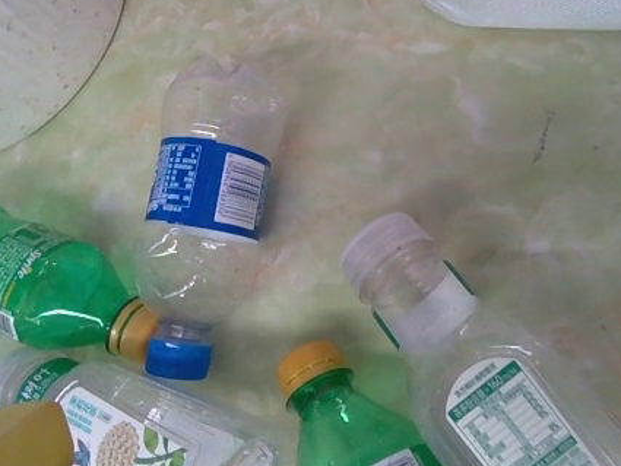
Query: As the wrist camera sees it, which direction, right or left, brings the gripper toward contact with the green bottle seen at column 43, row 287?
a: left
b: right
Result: a
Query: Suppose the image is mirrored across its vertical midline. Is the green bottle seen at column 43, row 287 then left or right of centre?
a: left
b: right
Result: b
